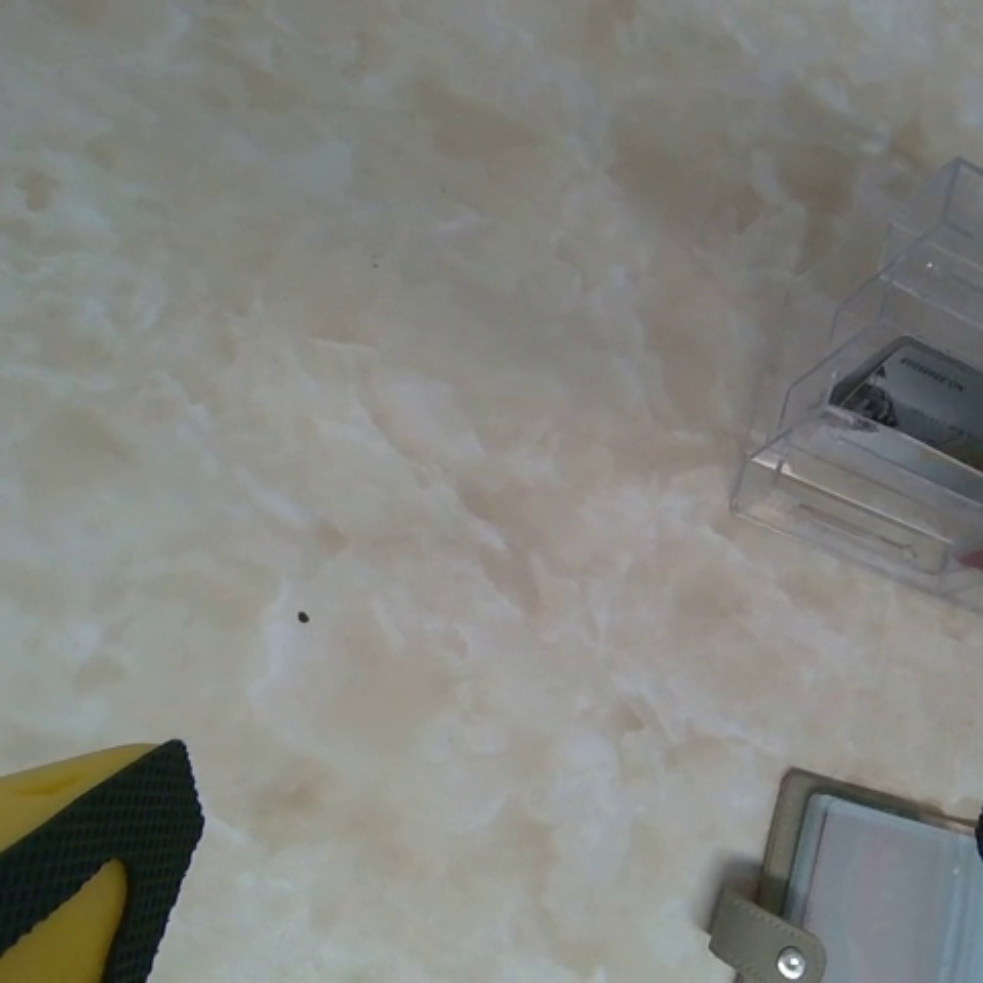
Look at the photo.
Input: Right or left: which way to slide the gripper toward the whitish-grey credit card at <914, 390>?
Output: Right.
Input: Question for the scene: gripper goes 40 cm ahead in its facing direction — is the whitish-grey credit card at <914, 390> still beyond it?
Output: No.
